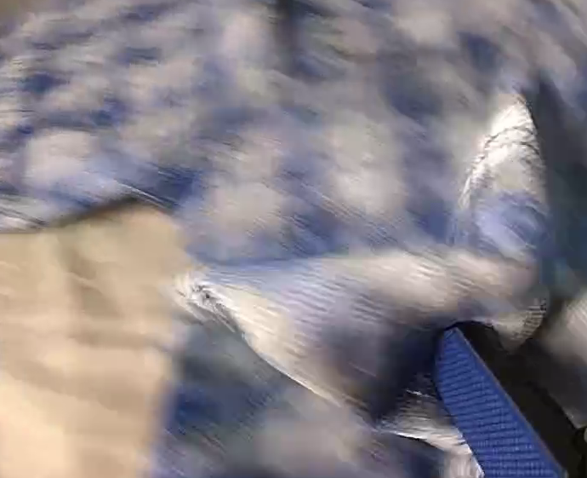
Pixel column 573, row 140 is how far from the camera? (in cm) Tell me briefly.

Pixel column 573, row 140 has a depth from the camera of 16.9cm.

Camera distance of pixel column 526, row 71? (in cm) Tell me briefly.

The distance from the camera to pixel column 526, row 71 is 19.4cm.

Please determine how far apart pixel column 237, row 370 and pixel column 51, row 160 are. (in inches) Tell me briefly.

Taking depth into account, pixel column 237, row 370 and pixel column 51, row 160 are 5.3in apart.

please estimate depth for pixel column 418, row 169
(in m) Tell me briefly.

The camera is separated from pixel column 418, row 169 by 0.175m.

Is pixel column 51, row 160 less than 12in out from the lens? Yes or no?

Yes.

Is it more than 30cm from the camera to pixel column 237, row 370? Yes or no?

No.

